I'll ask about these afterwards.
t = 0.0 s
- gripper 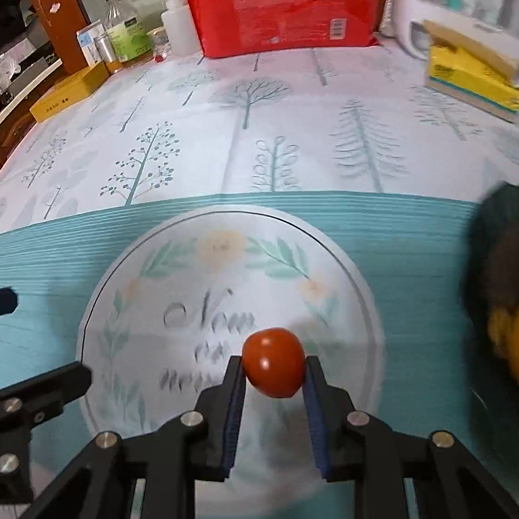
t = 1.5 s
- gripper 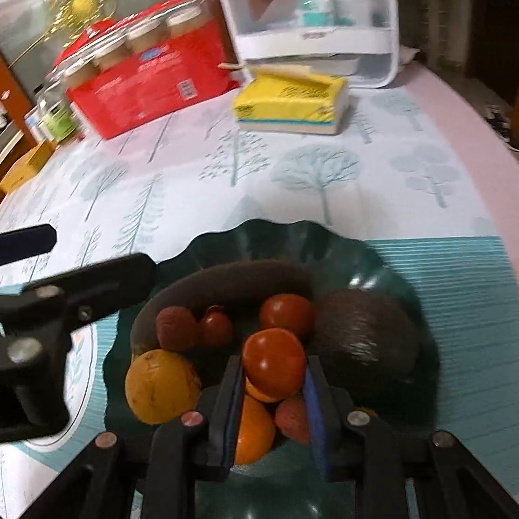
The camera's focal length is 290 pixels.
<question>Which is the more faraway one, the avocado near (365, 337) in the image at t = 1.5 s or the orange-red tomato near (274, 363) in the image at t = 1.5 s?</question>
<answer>The avocado.</answer>
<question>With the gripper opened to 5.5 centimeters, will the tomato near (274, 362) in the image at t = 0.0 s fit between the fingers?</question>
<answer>Yep.</answer>
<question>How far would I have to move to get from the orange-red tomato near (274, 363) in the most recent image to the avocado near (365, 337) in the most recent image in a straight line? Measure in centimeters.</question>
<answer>6.0 centimeters.</answer>
